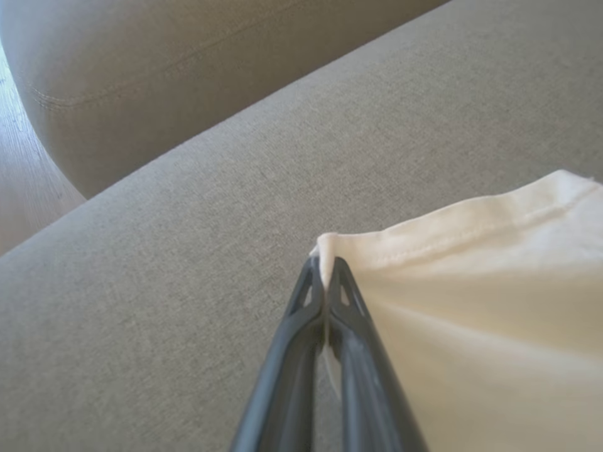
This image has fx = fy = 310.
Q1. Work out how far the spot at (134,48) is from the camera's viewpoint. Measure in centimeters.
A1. Around 26.0 centimeters.

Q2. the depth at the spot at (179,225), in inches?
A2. Around 5.8 inches.

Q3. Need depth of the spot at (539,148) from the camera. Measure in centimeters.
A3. Around 13.2 centimeters.

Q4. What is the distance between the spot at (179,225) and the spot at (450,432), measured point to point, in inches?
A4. Around 5.4 inches.

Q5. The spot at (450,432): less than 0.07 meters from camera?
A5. No.

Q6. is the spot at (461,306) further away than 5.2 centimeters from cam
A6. Yes.

